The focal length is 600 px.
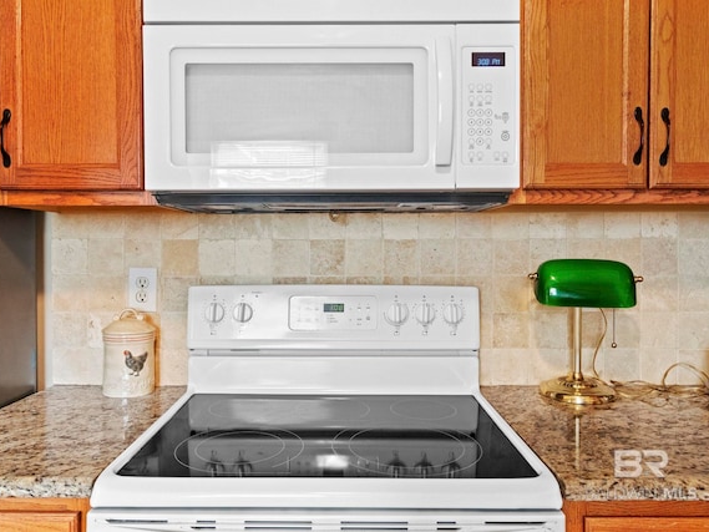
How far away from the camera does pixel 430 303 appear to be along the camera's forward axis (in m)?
1.59

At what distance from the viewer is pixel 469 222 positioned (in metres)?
1.66

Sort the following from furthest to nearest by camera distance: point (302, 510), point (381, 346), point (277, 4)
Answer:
point (381, 346) → point (277, 4) → point (302, 510)

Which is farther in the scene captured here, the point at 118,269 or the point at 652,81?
the point at 118,269

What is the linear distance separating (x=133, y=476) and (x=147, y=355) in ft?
1.85

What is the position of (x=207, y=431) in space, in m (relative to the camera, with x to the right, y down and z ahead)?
(-0.32, 0.36, 1.31)

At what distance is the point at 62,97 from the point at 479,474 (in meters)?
1.16

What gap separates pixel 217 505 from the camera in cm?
100

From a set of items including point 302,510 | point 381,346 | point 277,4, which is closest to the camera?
point 302,510

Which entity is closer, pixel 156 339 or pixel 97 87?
pixel 97 87

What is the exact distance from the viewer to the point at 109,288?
165 cm

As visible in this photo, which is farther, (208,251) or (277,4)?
(208,251)

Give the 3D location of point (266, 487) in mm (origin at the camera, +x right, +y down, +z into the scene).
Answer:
(-149, 374, 1012)

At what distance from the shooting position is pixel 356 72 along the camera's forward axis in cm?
130

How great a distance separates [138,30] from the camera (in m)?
1.30

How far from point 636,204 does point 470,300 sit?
1.50 ft

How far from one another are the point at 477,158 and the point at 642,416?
0.70 m

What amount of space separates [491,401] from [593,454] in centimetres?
40

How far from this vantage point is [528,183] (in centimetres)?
132

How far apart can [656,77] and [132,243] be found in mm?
1353

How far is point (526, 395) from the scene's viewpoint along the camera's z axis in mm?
1577

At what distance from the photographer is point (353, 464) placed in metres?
1.12

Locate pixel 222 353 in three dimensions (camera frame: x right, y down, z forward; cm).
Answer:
(-35, 23, 159)
